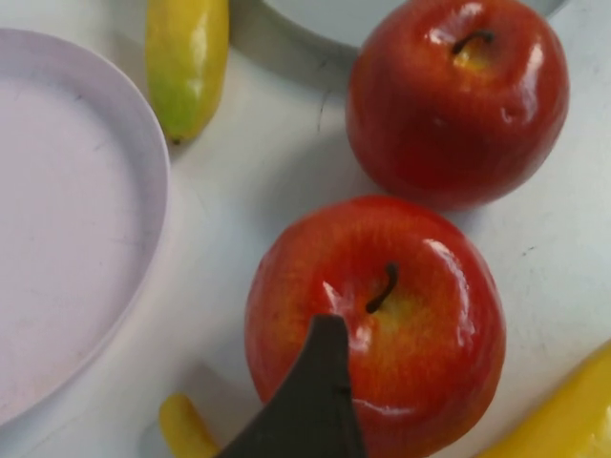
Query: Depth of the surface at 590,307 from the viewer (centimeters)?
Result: About 22 centimeters
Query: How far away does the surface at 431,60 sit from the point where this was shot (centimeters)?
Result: About 19 centimeters
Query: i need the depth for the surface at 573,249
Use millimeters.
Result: About 234 millimeters
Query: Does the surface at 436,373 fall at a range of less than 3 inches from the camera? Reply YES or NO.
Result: NO
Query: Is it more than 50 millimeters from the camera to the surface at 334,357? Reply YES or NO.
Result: YES
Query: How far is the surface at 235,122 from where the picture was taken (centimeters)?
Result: About 27 centimeters
